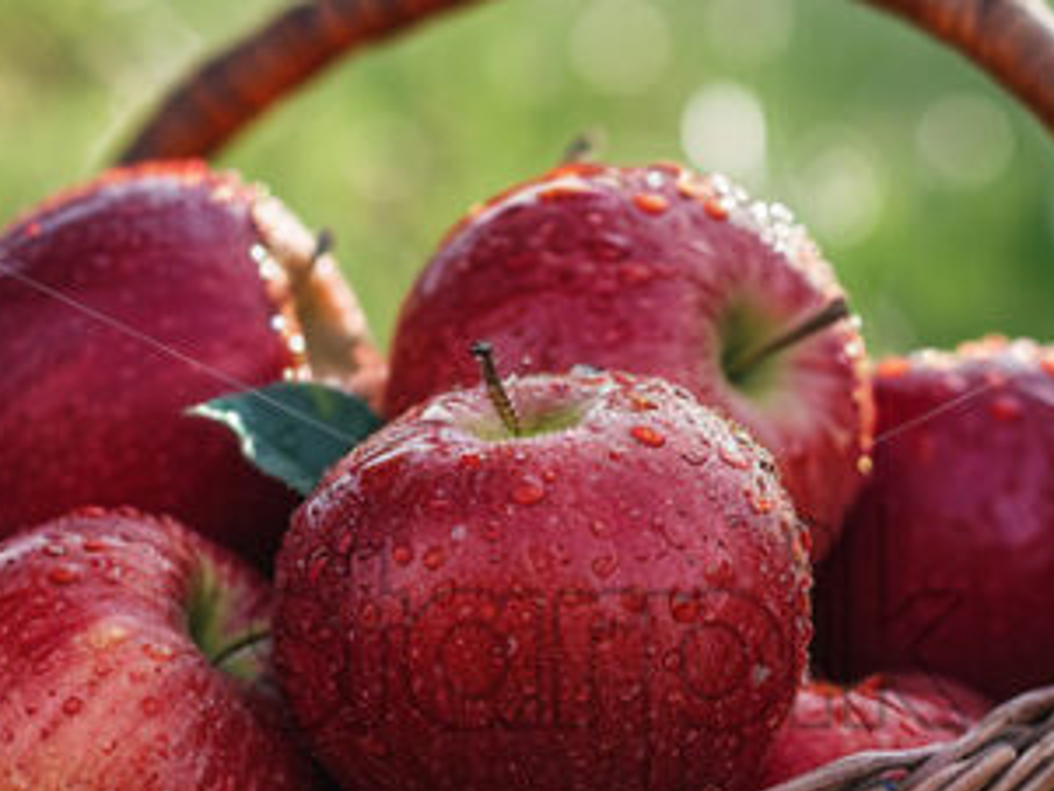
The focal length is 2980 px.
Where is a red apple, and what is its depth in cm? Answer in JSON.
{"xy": [544, 614], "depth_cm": 42.0}
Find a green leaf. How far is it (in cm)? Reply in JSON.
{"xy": [295, 428], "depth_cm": 46.8}
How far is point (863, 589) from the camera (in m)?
0.52
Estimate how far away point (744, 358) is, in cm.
49.4
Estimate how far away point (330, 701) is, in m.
0.43
